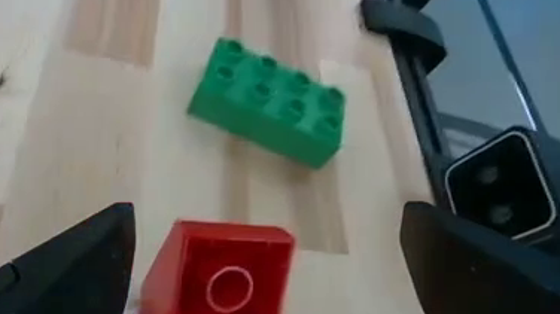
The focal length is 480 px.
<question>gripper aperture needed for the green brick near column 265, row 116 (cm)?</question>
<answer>3.7 centimeters</answer>
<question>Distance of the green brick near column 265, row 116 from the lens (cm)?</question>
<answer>19.9 centimeters</answer>
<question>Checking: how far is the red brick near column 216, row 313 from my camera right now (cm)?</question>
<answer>12.8 centimeters</answer>
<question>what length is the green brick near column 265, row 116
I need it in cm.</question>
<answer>6.2 centimeters</answer>
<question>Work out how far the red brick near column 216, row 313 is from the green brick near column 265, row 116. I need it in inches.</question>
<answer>3.6 inches</answer>
